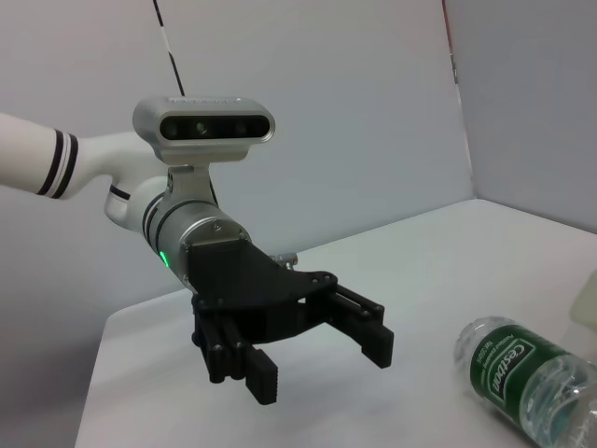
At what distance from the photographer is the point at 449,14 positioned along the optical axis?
83.8 cm

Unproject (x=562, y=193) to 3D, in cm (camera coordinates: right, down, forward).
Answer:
(32.4, -4.0, 71.6)

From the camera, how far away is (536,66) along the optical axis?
0.69m

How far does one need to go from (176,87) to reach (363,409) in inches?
20.37

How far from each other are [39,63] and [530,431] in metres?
0.69

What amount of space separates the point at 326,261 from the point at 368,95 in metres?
0.26

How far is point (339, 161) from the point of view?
85.6cm

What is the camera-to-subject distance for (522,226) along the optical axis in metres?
0.75

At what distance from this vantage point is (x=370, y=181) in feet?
2.87

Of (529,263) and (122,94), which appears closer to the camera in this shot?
(529,263)

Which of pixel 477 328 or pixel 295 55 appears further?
pixel 295 55

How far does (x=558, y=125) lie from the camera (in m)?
0.69

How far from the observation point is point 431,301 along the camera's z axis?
0.60m

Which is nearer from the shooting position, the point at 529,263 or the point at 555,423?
the point at 555,423

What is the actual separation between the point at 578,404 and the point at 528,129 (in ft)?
1.63

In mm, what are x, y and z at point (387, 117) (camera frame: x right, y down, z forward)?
(126, -164, 858)

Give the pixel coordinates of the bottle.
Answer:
[528, 373]

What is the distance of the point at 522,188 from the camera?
2.604 feet
